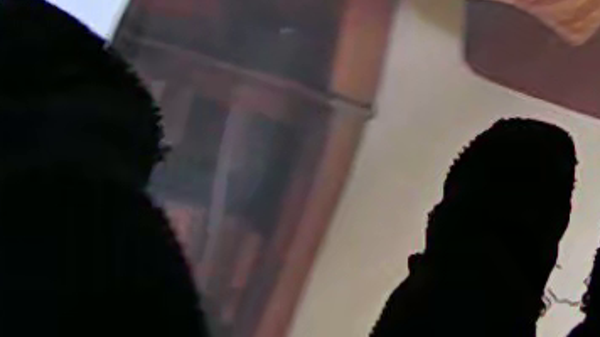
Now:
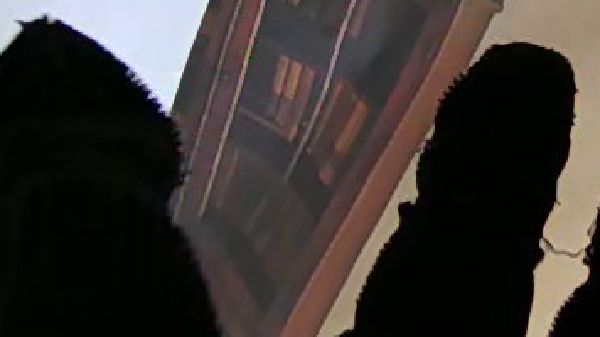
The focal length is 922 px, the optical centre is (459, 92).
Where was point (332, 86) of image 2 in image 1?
[221, 223]
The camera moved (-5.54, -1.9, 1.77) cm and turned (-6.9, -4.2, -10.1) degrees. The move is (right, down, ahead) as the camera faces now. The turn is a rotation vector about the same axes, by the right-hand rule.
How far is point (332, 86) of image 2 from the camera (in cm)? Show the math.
Match in image 1: (221, 223)
Lens distortion: small
Corrected for the turn = (221, 223) rotated by (6.9, 4.2, 10.1) degrees = (284, 74)
Shift in x = 284 - 332 = -48 px
Pixels from centre = 284 - 459 = -175 px
Depth = (focal length · move right - pixels from centre · move ahead) / shift = (922 · (-5.54) - (-175) · 1.77) / (-48) = (-5107.88 - (-309.75)) / (-48) = -4798.13 / (-48) = 100.0 cm
